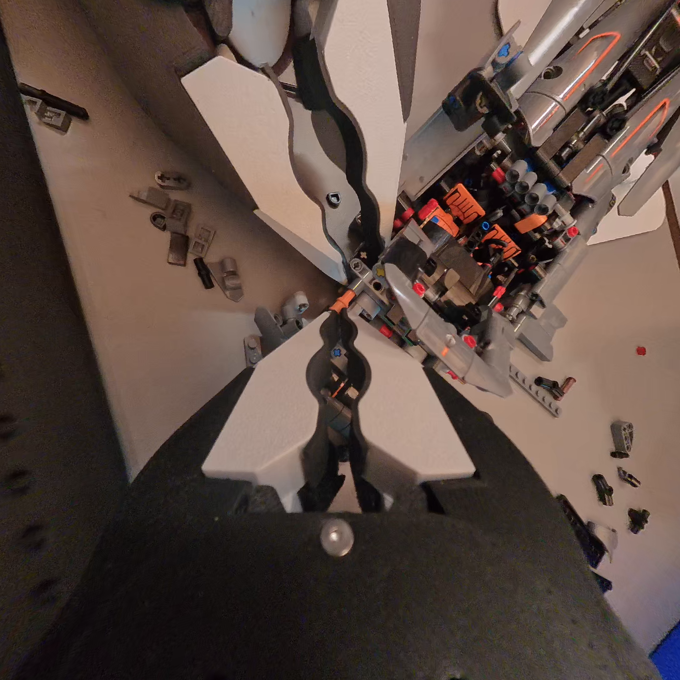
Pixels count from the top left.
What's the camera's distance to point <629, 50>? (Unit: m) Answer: 0.140 metres
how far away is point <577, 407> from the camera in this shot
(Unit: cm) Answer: 23.4 centimetres
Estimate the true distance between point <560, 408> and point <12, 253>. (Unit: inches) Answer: 13.1 inches
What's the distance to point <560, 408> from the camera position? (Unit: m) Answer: 0.221 metres
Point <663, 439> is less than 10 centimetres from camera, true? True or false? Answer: false
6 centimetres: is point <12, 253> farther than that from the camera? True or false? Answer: true
